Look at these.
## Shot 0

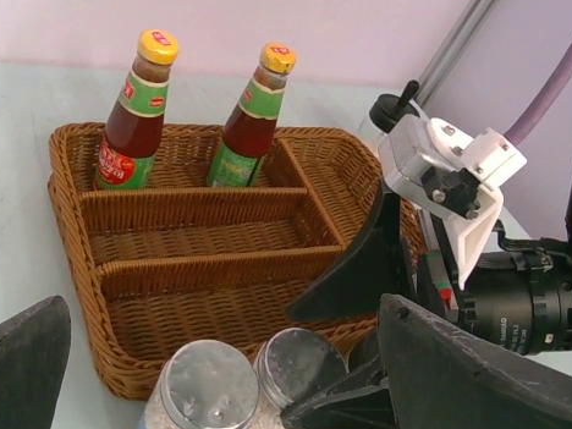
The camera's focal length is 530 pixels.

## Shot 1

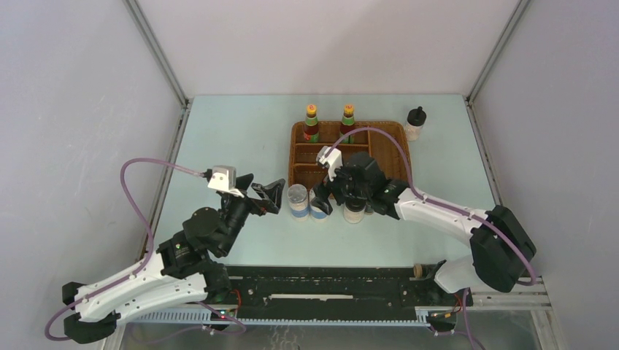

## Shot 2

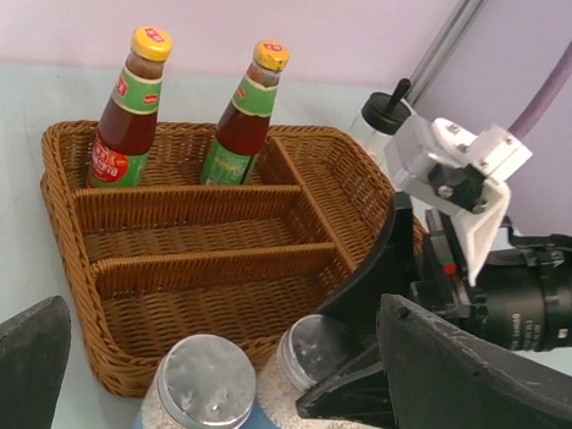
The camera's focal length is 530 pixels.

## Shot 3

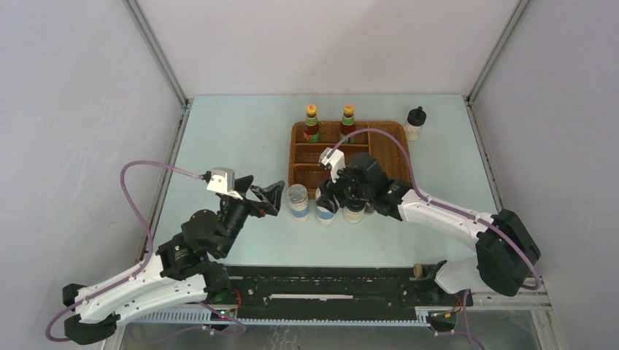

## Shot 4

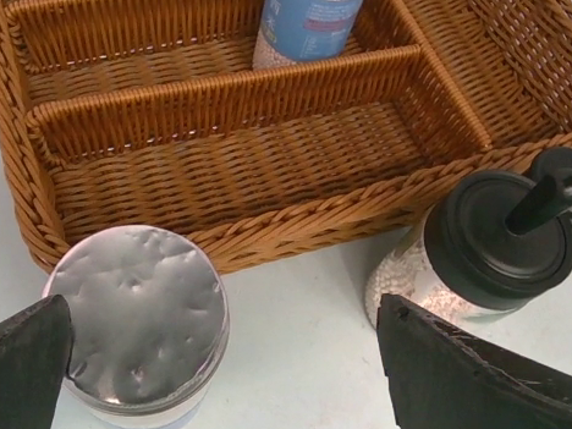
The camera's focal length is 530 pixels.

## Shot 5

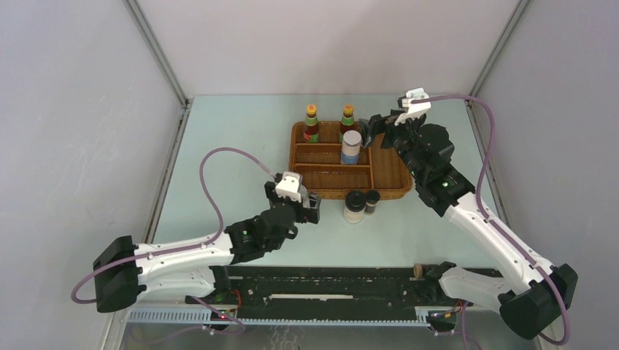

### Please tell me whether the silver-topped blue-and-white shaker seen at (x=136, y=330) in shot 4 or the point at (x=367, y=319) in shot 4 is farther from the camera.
the point at (x=367, y=319) in shot 4

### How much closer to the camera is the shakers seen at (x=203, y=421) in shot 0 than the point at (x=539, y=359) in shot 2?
37.3 centimetres

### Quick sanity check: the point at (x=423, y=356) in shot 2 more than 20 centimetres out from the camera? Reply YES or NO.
NO

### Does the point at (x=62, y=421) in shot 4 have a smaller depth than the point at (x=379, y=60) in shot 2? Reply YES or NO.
YES

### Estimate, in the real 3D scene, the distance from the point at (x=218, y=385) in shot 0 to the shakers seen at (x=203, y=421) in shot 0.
about 2.3 centimetres

